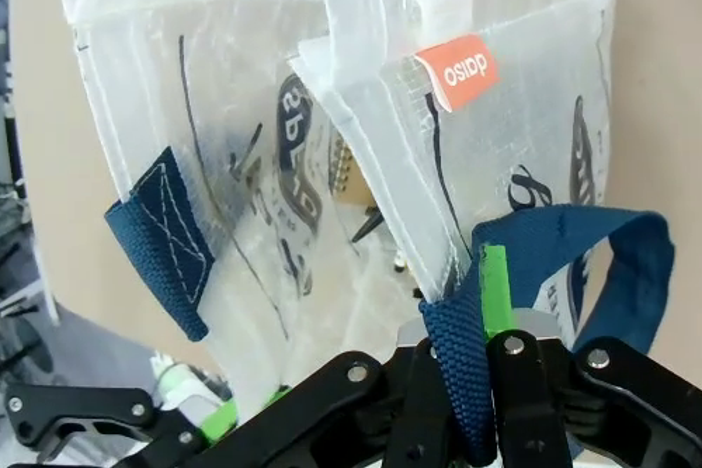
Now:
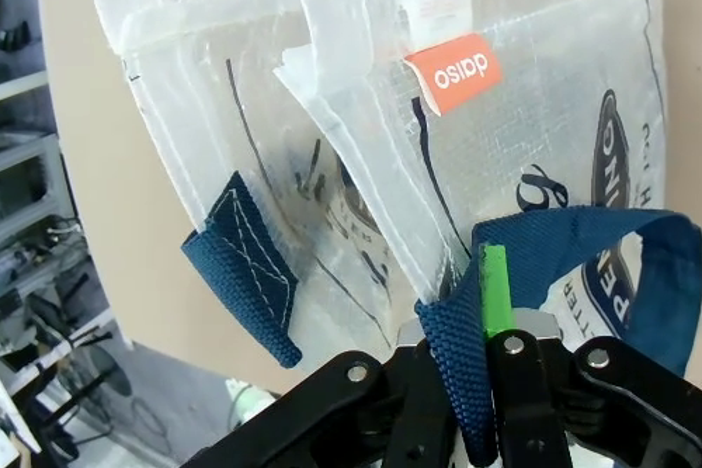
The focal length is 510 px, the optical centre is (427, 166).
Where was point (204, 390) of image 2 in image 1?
[124, 368]
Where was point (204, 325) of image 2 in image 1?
[136, 295]
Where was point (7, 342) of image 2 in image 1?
out of view
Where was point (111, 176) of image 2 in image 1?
[60, 136]
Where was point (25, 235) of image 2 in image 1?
out of view
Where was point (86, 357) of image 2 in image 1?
[11, 329]
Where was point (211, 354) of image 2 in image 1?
[140, 326]
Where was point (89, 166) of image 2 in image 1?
[38, 124]
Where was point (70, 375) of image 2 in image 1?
out of view
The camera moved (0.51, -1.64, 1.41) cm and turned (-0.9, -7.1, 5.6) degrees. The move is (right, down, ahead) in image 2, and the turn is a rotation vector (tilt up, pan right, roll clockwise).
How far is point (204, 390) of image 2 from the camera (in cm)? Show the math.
In image 1: (124, 368)
Lens distortion: too large to triangulate
Estimated depth ≈ 206.1 cm
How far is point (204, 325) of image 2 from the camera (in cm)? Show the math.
In image 1: (136, 295)
Lens distortion: too large to triangulate
Estimated depth ≈ 57.3 cm
